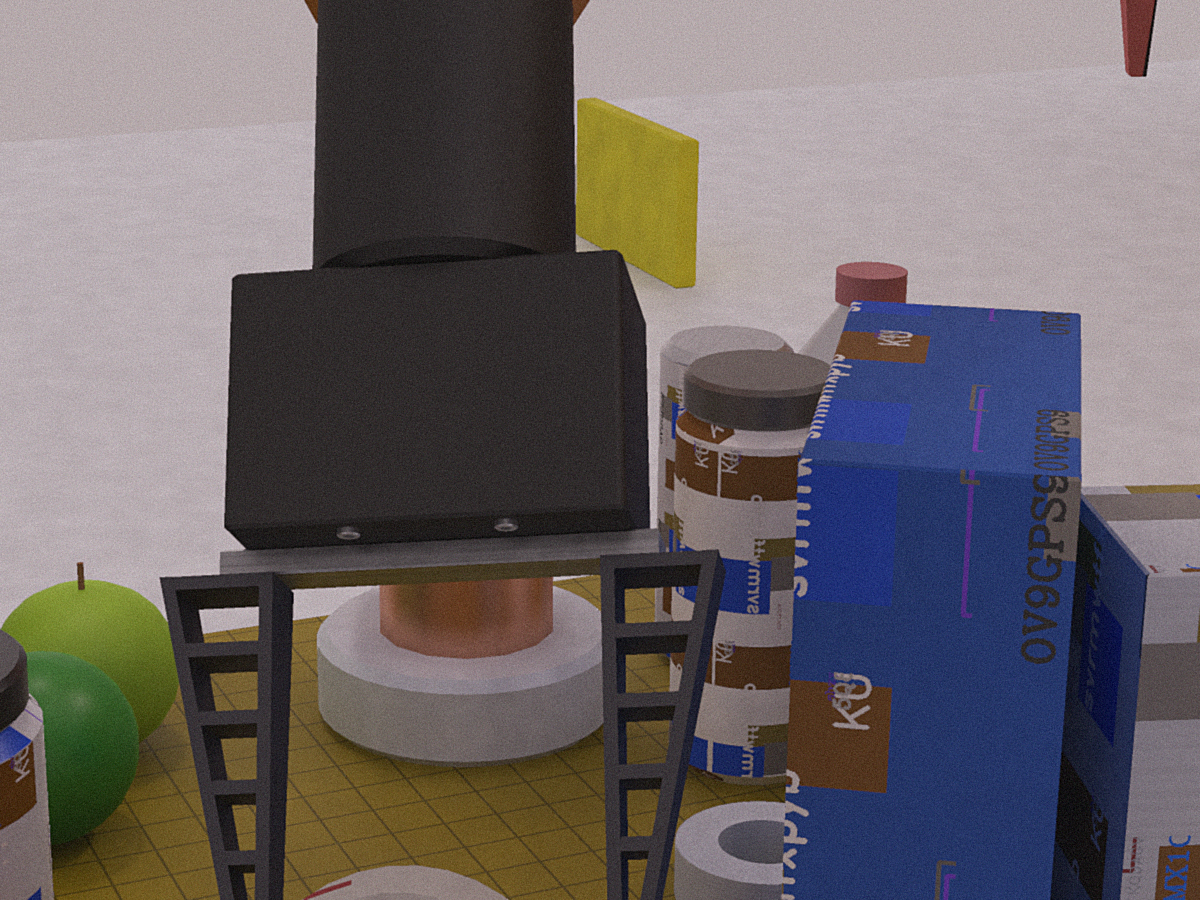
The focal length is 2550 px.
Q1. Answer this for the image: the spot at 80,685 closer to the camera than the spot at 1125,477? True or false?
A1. True.

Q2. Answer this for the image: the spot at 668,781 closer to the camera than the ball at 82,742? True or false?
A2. True.

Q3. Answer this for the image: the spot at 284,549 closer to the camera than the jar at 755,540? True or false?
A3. True.

